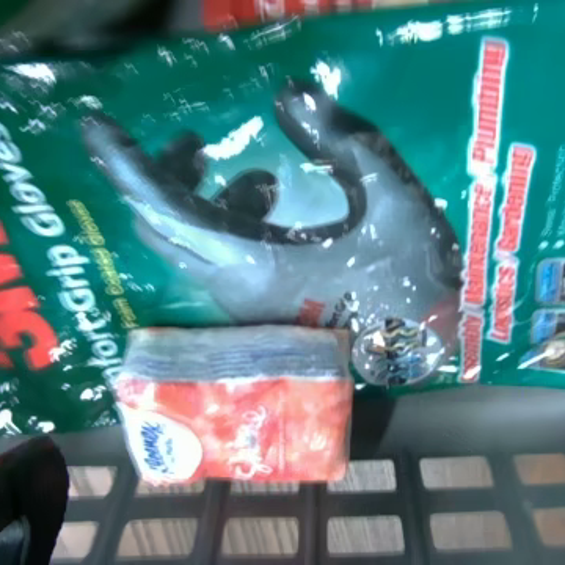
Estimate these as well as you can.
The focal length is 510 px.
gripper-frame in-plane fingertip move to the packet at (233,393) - Left 3.0 centimeters; down 2.8 centimeters
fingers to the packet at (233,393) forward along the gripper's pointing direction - 5.6 centimeters
